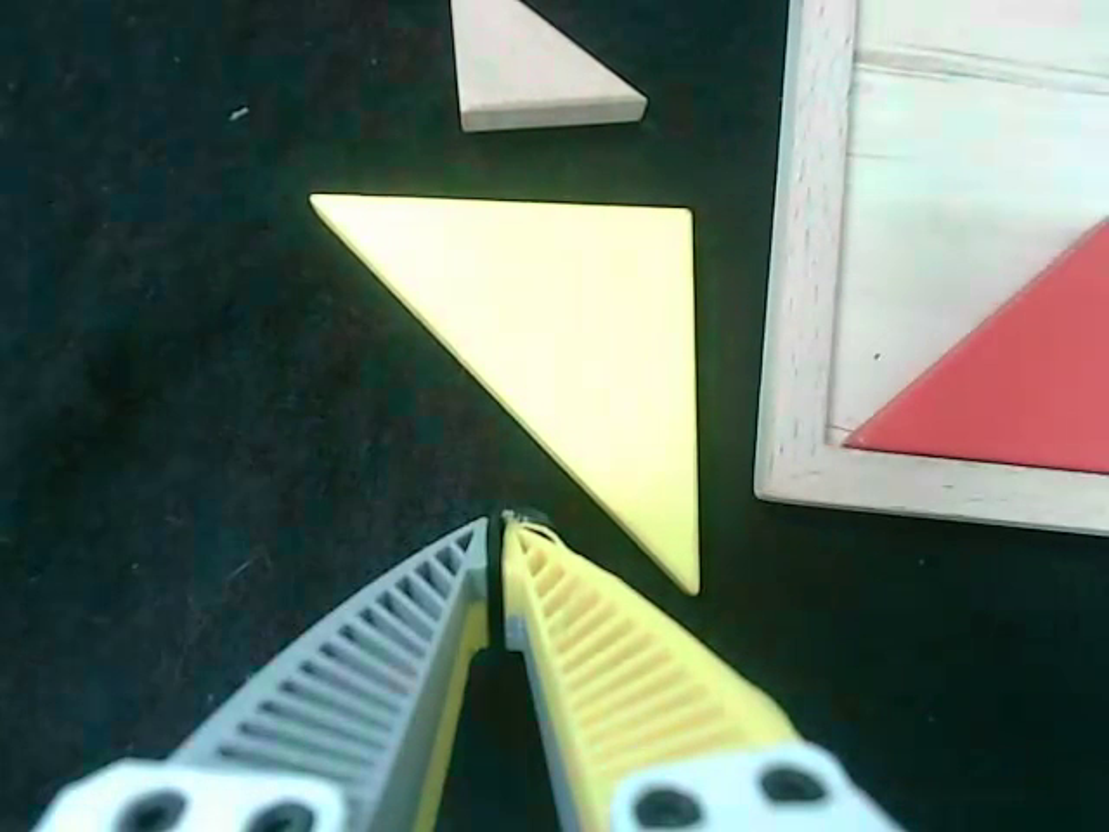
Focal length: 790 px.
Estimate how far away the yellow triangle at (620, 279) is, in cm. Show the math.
Physical span ≈ 4.9 cm
Opposite edges: (498, 399), (690, 211)
Span in pixels = √((690 − 498)² + (399 − 211)²) = 269 px
Depth = focal length × physical span ÷ span in pixels = 790 × 4.9 ÷ 269 = 14.4 cm
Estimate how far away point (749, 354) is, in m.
0.14
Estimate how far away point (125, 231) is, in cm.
14.4
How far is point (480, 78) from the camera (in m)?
0.15
